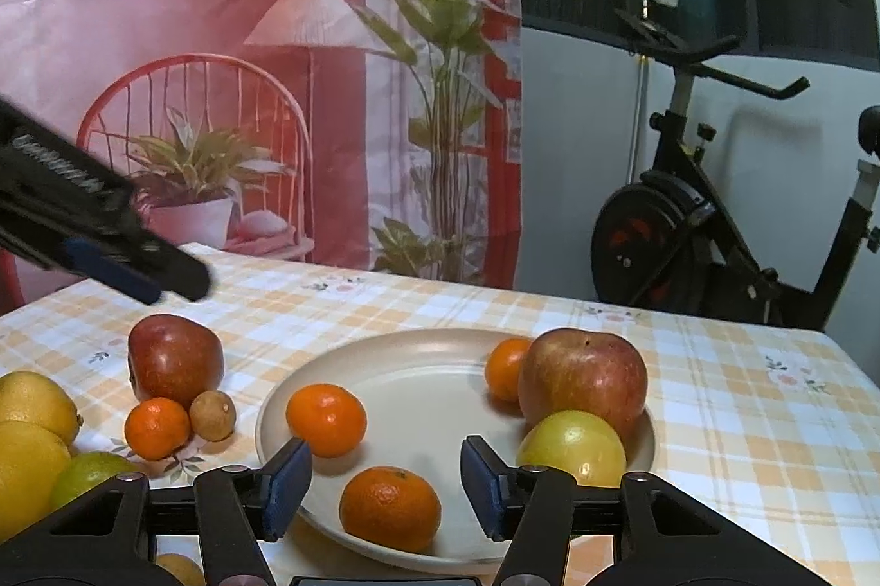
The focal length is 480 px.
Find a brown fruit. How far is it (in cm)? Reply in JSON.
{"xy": [212, 414], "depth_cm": 23.9}
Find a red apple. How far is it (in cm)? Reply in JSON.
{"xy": [583, 381], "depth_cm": 19.7}
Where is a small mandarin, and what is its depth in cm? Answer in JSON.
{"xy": [157, 428], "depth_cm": 21.9}
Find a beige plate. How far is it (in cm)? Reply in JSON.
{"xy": [426, 372], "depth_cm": 30.1}
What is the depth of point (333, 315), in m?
0.416
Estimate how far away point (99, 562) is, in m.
0.055
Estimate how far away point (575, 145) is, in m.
1.385
